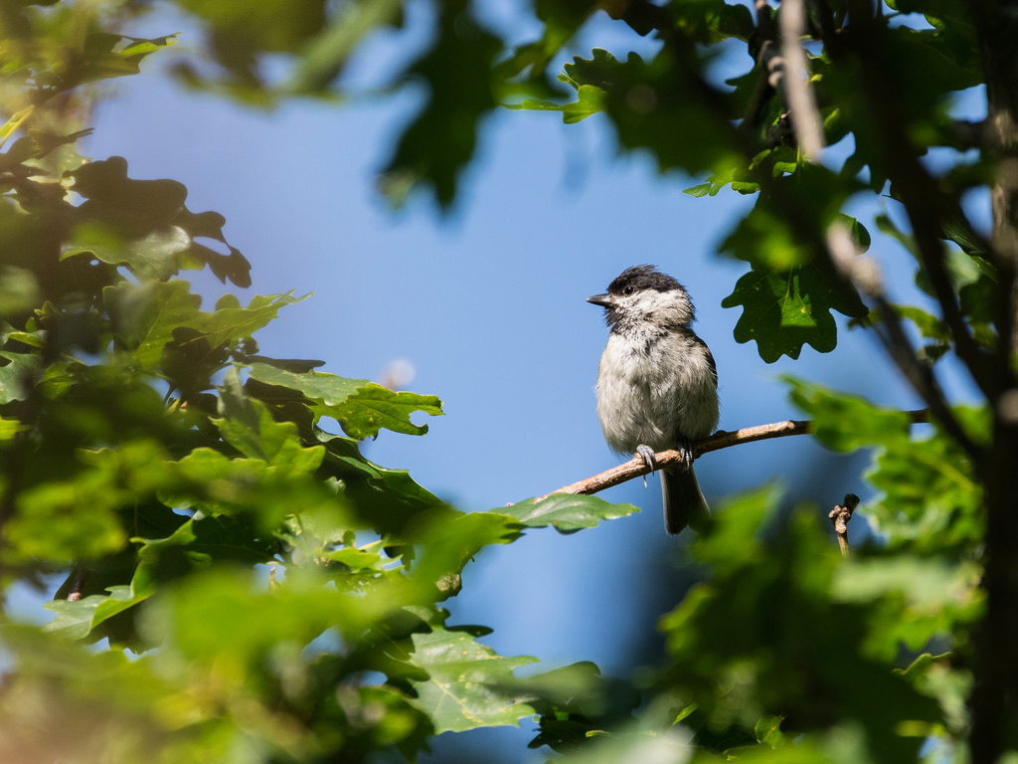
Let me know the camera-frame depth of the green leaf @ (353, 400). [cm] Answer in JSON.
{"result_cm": 53.1}
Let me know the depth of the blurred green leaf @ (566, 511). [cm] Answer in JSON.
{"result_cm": 45.7}
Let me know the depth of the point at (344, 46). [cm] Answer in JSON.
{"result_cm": 35.5}
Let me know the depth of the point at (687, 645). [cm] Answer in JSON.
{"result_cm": 38.3}
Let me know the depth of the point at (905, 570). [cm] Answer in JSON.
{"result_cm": 38.3}
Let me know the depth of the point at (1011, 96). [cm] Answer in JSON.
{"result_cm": 41.7}
